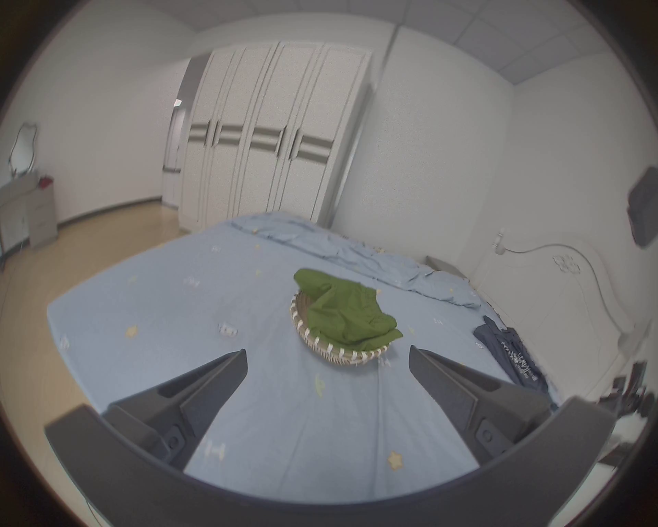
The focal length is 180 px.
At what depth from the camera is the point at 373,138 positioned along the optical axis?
4.989 ft

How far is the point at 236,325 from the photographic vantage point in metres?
0.401

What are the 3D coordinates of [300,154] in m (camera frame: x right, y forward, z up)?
(-0.218, 1.233, 0.843)

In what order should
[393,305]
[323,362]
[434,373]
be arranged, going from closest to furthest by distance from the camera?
[434,373] → [323,362] → [393,305]

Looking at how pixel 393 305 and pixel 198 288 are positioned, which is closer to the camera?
pixel 198 288

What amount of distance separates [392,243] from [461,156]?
122.2 cm

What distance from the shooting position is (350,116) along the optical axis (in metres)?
1.125

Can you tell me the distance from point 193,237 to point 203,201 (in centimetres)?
113.4

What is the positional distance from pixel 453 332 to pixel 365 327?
1.762ft

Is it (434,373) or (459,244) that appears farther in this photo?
(459,244)

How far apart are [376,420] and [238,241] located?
2.885 ft

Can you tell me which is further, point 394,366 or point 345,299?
point 345,299

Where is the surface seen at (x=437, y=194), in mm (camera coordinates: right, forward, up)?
(1144, 1613, 732)

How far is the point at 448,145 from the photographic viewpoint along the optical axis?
55.07 inches

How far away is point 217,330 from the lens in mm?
367

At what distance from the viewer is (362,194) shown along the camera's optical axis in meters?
1.755

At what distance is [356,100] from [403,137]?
0.670 metres

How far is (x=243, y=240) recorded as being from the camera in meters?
0.840

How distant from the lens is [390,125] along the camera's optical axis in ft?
4.713

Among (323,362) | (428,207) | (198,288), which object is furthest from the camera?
(428,207)

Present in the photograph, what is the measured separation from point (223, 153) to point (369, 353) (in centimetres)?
184.2

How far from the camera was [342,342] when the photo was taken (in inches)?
15.37

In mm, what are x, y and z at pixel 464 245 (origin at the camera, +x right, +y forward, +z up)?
(1571, 1751, 213)
